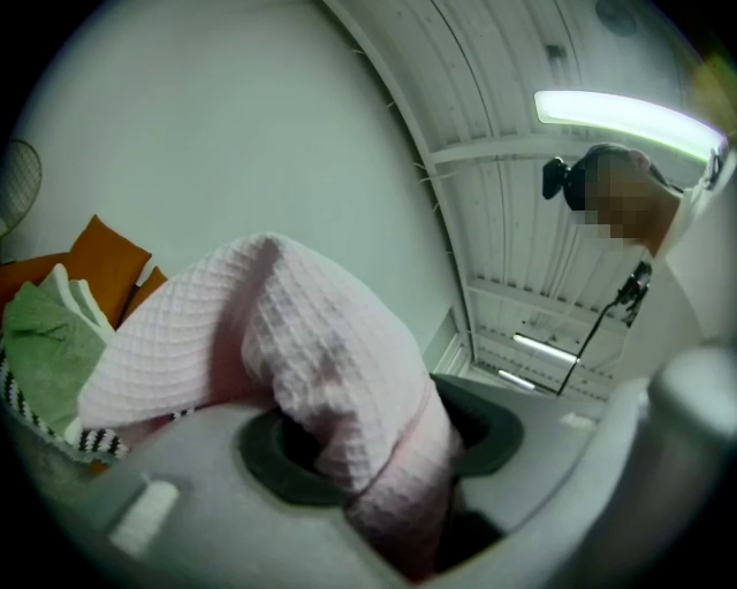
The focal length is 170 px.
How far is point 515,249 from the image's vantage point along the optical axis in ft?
5.437

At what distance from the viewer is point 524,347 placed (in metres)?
3.160

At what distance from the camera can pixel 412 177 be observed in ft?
4.771

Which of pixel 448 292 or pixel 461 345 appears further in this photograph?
pixel 461 345

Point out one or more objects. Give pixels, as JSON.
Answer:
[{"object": "cloth", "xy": [312, 358]}]

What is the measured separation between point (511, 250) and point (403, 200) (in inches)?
56.22

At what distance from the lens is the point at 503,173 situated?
3.647 feet

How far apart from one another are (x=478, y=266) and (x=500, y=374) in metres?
5.610

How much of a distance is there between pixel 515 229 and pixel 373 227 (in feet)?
4.972

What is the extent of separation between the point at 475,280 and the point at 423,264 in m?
1.213

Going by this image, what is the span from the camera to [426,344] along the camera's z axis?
8.617 feet

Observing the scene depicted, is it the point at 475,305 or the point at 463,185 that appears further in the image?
the point at 475,305

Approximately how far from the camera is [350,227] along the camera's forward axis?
120.8 cm

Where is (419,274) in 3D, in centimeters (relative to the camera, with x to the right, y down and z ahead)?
(54.9, -23.1, 195.0)

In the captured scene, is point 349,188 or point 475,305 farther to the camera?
point 475,305

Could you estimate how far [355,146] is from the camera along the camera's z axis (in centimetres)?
102.3

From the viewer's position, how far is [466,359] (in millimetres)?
5661

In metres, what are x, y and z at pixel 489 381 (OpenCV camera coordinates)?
(4.676, 3.459, 5.698)
